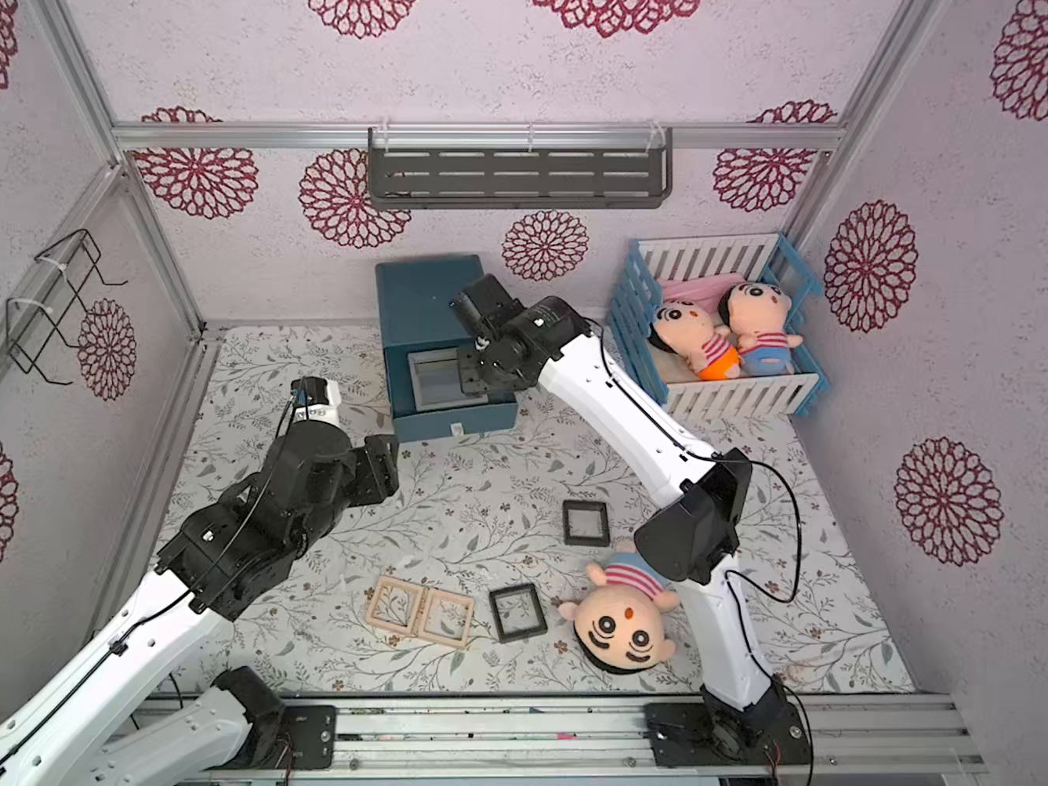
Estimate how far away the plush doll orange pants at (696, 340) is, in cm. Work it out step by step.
Physical size ~ 18.0 cm
Edge pixels: (653, 312), (739, 367)
Size in pixels = sqrt((739 - 653)**2 + (367 - 312)**2) = 102 px
Focal length ~ 580 px
Distance = focal length * physical size / size in pixels = 580 * 18.0 / 102 = 102.4 cm
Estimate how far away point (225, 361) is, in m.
1.185
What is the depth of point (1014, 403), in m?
0.699
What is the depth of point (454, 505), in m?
0.971
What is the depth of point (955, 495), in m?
0.782
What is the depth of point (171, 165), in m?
1.001
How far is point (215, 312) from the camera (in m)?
1.265
